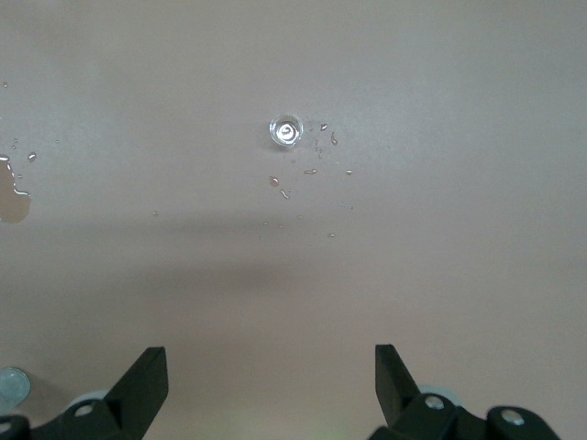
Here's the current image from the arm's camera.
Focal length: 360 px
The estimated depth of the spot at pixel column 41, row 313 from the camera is 65.6cm.
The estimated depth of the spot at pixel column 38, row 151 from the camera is 61.1cm.
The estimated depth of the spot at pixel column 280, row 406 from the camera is 67.7cm.
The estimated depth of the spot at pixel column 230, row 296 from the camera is 64.4cm.
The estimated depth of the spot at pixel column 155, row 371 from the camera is 13.7cm.
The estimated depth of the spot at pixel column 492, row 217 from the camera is 61.0cm.
